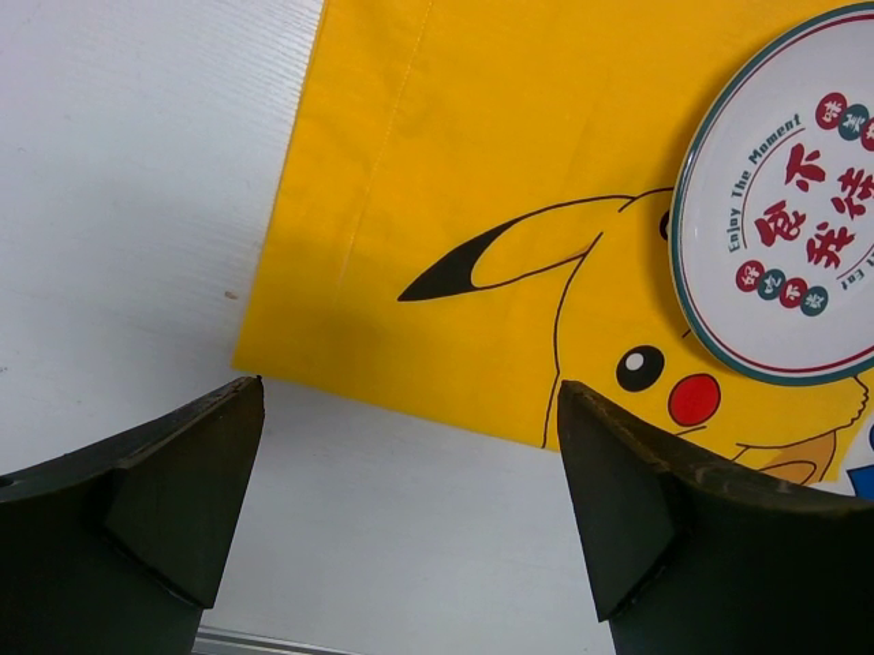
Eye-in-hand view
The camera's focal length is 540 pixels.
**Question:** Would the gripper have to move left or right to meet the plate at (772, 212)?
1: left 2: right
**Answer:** 2: right

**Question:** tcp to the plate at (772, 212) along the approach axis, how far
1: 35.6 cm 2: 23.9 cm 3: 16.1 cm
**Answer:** 3: 16.1 cm

